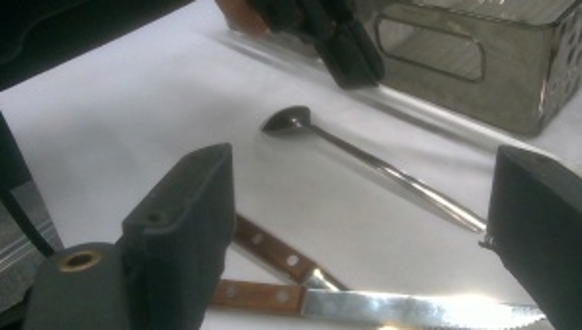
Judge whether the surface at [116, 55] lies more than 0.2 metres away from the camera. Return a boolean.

True

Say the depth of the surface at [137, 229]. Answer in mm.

72 millimetres.

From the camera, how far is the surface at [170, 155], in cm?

33.3 centimetres.

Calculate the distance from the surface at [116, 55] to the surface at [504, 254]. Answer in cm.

50.3 centimetres.

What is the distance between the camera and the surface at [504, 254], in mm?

92 millimetres.

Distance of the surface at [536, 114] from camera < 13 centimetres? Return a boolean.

False

